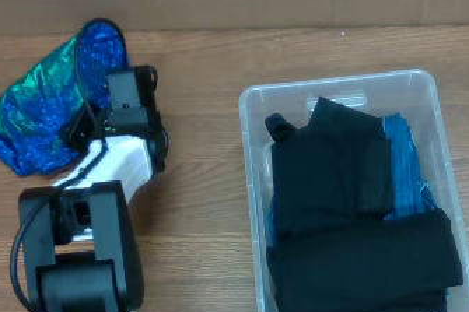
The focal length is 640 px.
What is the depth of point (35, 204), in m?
0.589
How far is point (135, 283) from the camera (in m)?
0.621
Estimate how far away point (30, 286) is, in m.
0.588
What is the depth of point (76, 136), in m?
0.895
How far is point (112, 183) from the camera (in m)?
0.600
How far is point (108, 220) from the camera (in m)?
0.591
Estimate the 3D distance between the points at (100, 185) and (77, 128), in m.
0.342
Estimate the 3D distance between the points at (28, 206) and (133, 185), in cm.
15.7
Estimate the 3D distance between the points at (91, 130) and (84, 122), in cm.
1.5
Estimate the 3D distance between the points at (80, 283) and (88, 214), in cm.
7.3
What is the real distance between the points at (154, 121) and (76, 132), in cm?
12.1
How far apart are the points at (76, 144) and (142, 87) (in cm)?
13.9
